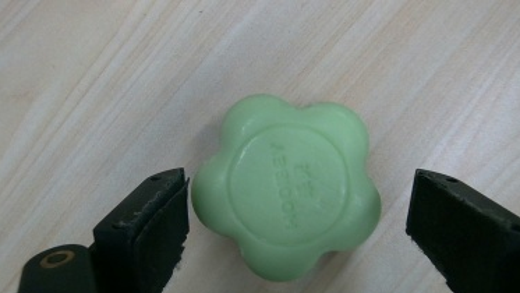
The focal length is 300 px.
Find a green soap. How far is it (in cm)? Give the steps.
Pixel: (285, 194)
Edge pixels: (252, 268), (334, 103)
Span in the image = sqrt((334 - 252)^2 + (268 - 103)^2) = 184 px
Actual span: about 6.1 cm
Depth = focal length * actual span / span in the image = 300 * 6.1 / 184 = 9.9 cm
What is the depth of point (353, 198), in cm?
9.7
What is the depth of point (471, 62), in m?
0.13
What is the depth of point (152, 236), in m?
0.07
